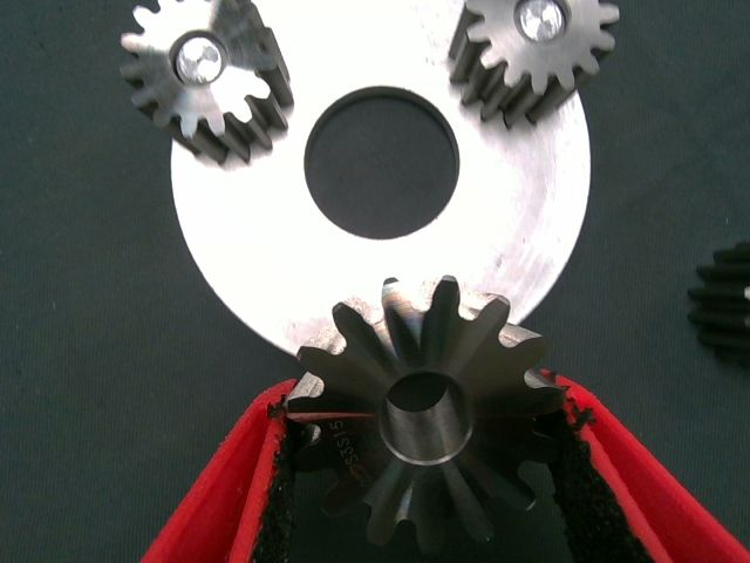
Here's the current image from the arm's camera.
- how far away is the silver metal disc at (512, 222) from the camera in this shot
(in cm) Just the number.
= 15.1
